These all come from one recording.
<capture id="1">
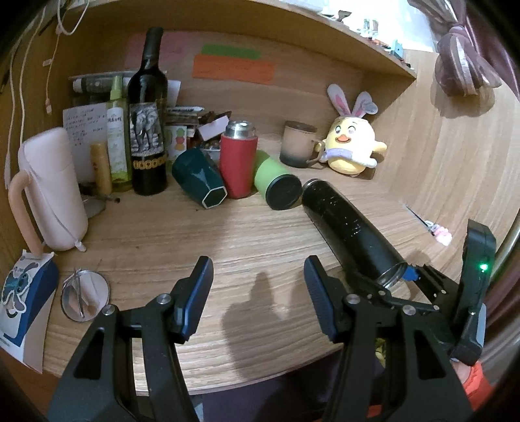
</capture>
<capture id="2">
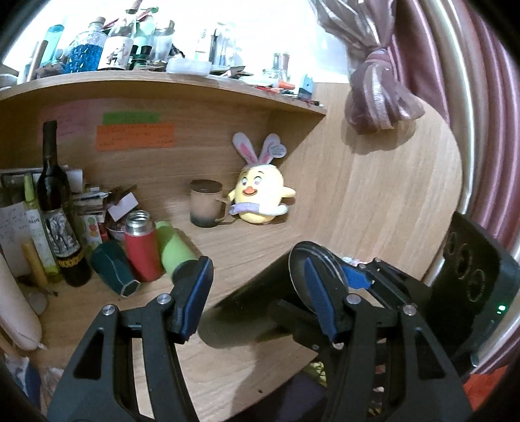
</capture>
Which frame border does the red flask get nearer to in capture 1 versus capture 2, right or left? right
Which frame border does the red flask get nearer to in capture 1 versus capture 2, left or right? right
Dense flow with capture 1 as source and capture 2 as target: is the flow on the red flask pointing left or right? left
